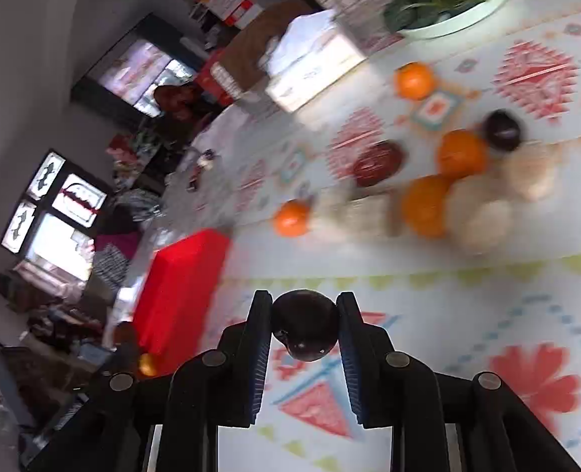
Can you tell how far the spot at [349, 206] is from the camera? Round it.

Approx. 20 cm

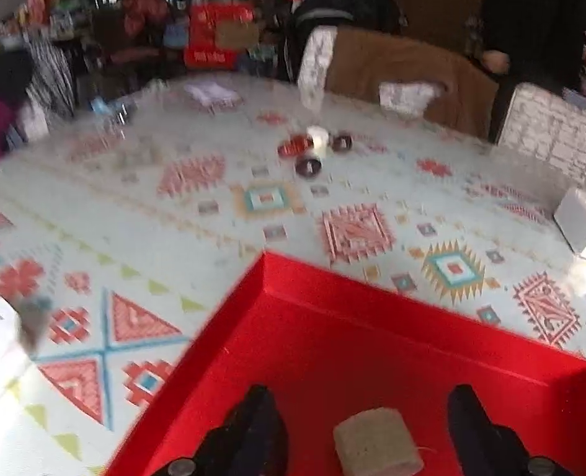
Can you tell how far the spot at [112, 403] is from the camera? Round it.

Approx. 18 cm

